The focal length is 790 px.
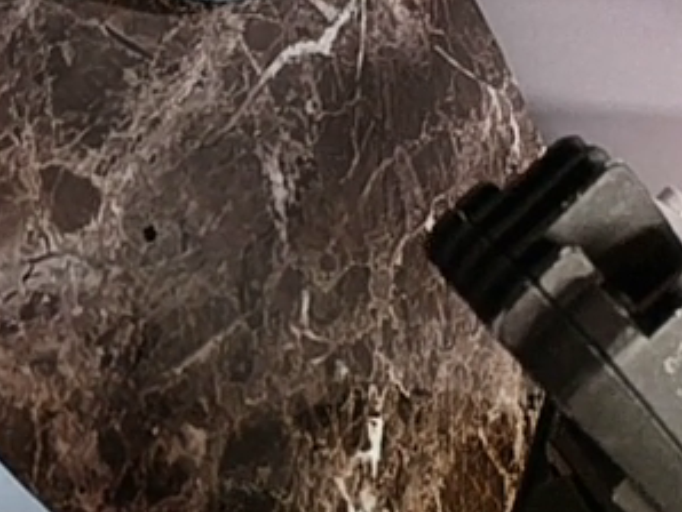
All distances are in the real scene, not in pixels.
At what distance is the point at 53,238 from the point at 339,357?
0.362 feet

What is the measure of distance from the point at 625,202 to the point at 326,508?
6.85 inches

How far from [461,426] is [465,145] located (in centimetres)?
12.8

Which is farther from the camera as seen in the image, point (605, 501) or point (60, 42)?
point (60, 42)

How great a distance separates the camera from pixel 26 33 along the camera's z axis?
6.65 inches

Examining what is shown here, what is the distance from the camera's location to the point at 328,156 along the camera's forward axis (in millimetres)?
263

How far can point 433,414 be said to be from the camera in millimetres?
294

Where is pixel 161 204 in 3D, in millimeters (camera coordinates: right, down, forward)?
(-46, -13, 196)

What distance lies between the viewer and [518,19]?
0.489 metres

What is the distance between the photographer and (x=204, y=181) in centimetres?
21.1

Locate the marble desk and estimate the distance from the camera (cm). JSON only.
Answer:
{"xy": [191, 200], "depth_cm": 20.6}

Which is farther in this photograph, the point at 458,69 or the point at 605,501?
the point at 458,69

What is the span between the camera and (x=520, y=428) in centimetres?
36.0

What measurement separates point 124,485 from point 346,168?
13.9 cm

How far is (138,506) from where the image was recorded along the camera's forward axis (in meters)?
0.174

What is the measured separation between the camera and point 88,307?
0.565 feet

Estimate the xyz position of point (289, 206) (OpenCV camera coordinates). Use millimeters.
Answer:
(-16, -15, 241)

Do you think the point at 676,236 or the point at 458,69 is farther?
the point at 458,69
